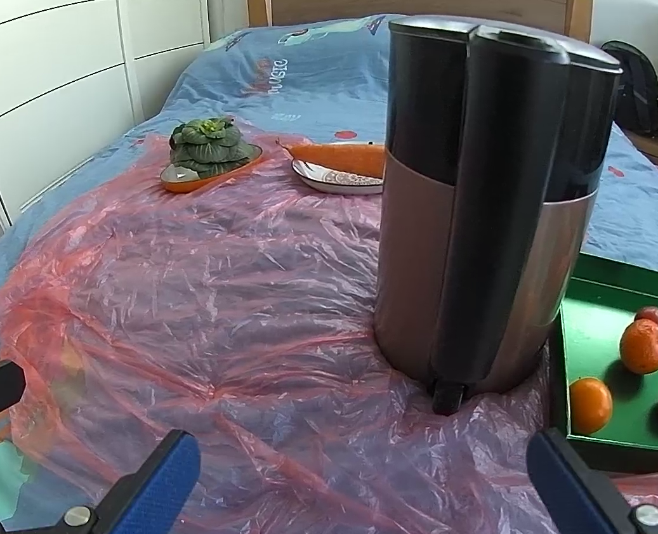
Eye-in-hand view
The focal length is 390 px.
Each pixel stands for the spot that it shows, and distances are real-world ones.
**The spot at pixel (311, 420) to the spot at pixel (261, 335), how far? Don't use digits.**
four inches

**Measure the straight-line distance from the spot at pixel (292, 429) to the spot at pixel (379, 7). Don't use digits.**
seventy inches

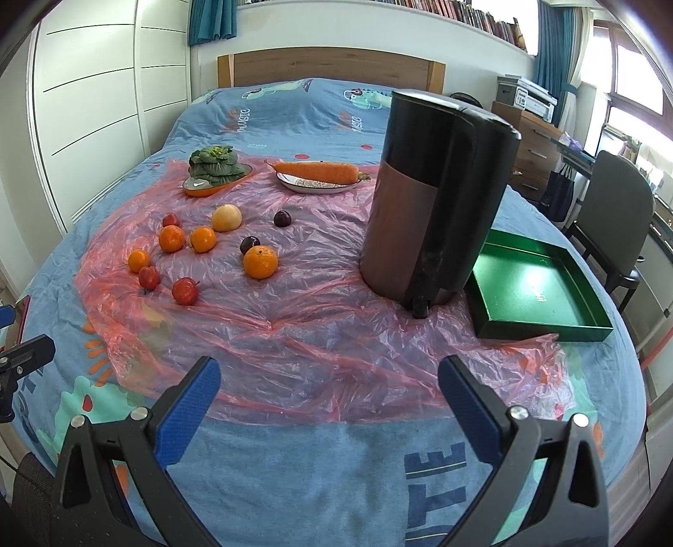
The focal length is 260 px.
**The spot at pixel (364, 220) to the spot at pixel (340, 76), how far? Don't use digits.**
sixty-one inches

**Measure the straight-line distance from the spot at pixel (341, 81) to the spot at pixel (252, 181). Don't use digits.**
forty-four inches

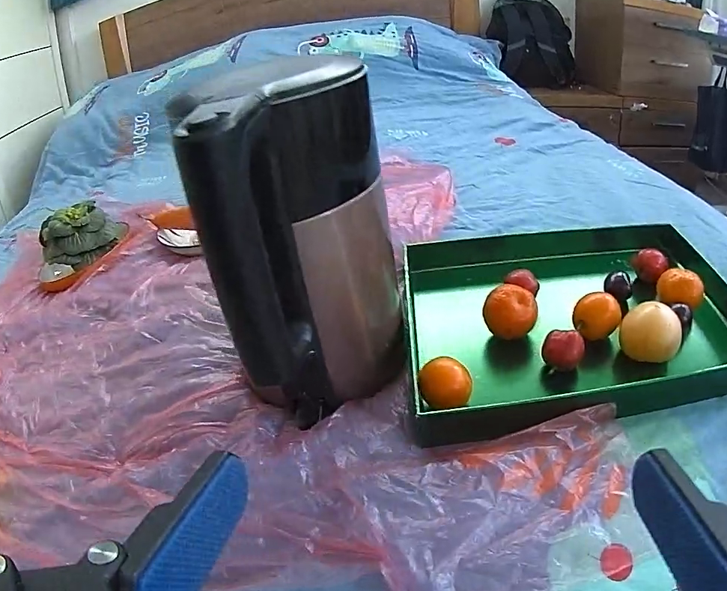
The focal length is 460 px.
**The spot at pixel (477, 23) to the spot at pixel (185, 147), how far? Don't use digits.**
seventy-two inches

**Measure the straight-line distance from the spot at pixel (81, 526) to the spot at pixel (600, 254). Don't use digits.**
twenty-one inches

